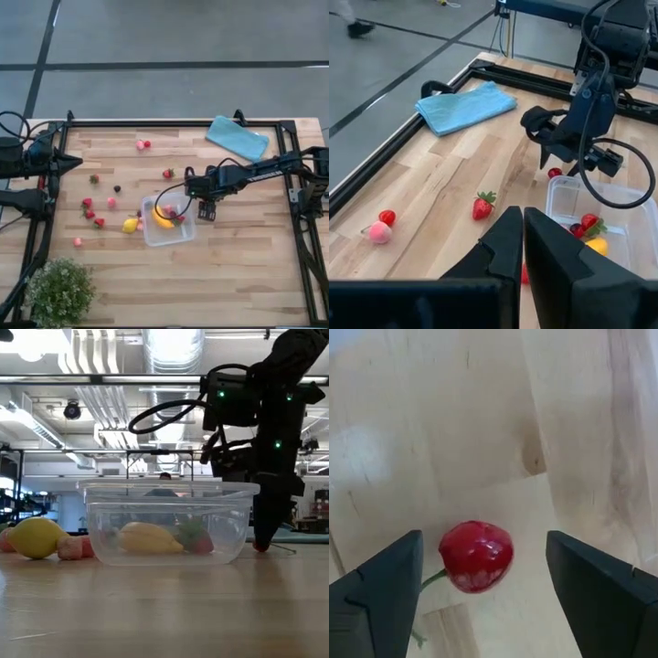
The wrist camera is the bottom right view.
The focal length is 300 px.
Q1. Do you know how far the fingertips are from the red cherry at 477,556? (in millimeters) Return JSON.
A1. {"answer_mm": 9}

